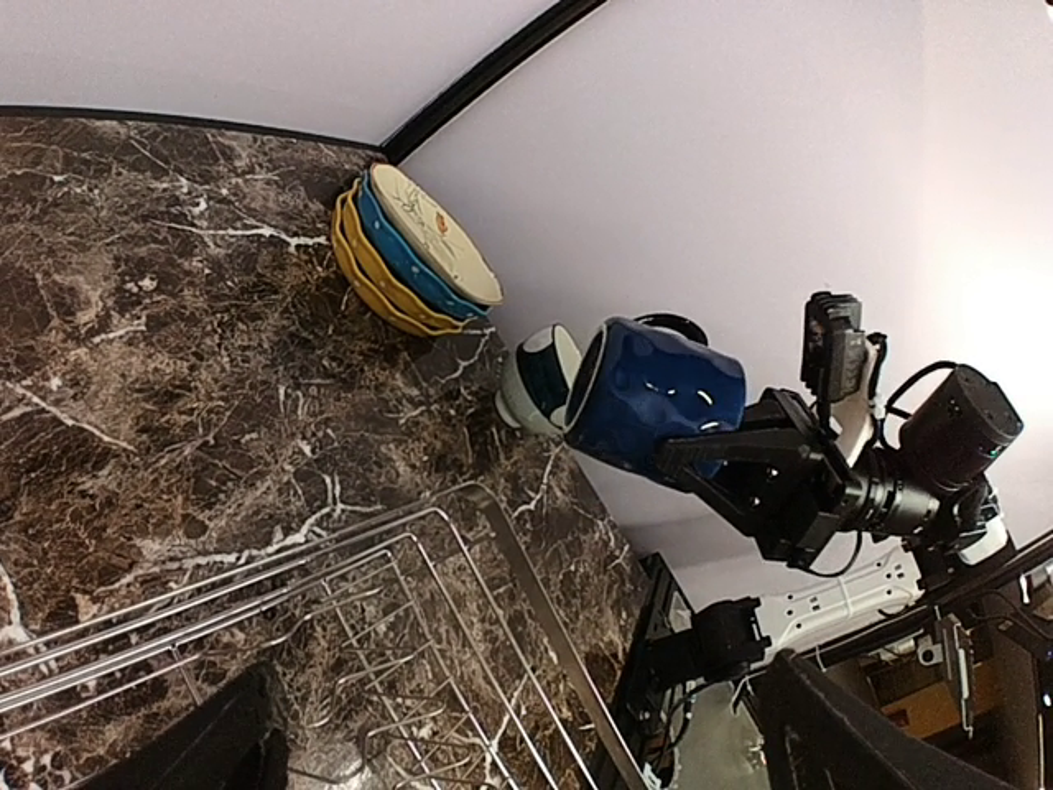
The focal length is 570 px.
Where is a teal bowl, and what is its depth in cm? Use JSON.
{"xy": [407, 267], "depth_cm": 48.8}
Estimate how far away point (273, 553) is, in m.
0.32
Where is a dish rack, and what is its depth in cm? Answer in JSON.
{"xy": [415, 637], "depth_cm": 37.9}
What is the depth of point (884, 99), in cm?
53.8
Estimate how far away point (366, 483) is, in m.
0.42
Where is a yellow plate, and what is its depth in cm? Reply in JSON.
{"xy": [403, 300], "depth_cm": 51.2}
